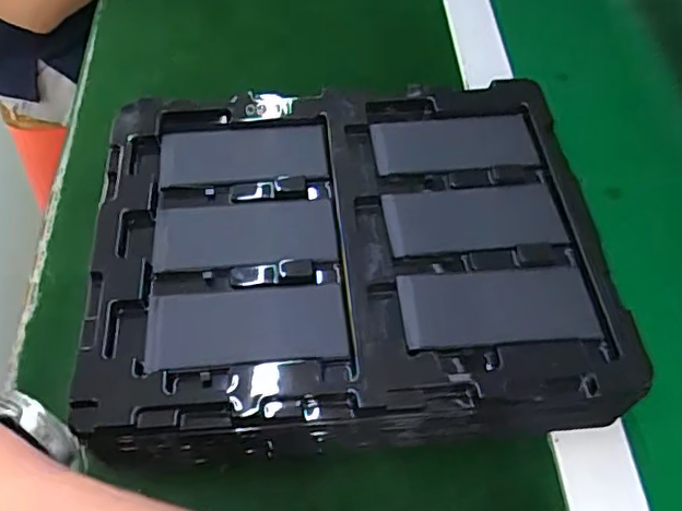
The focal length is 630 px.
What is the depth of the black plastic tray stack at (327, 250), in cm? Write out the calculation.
Opposite edges: (68, 394), (649, 358)
Physical span ≈ 34.0 cm
Span in pixels = sqrt((649 - 68)^2 + (394 - 358)^2) = 582 px
Distance from the camera = focal length * physical span / span in pixels = 630 * 34.0 / 582 = 36.8 cm
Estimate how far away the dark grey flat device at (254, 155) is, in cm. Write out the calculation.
Opposite edges: (159, 162), (326, 151)
Physical span ≈ 10.2 cm
Span in pixels = sqrt((326 - 159)^2 + (162 - 151)^2) = 167 px
Distance from the camera = focal length * physical span / span in pixels = 630 * 10.2 / 167 = 38.5 cm
